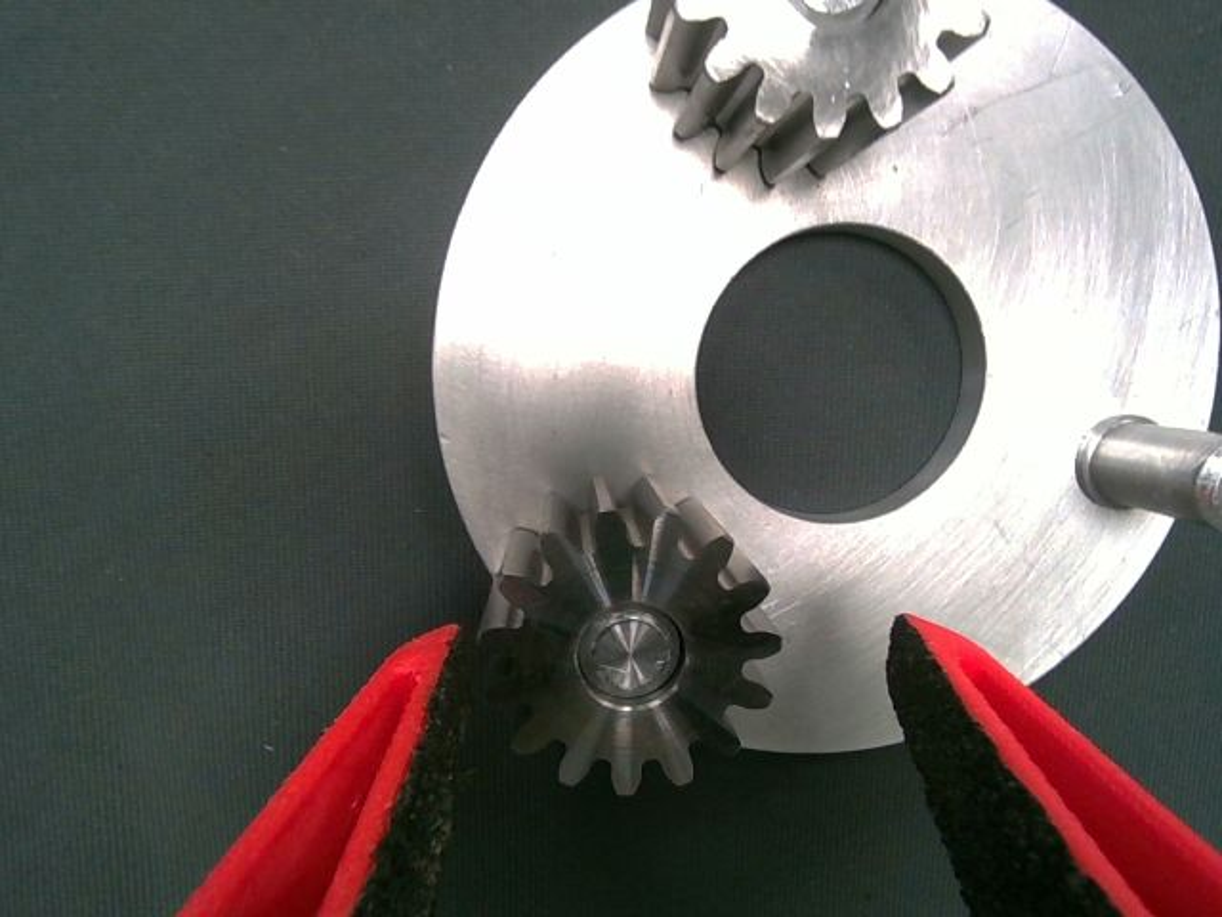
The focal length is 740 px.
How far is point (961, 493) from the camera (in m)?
0.133
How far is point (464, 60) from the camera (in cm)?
11.9
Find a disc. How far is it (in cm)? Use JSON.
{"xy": [1041, 195], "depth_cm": 12.5}
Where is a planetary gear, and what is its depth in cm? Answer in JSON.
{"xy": [613, 635], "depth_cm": 10.2}
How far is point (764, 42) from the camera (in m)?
0.091
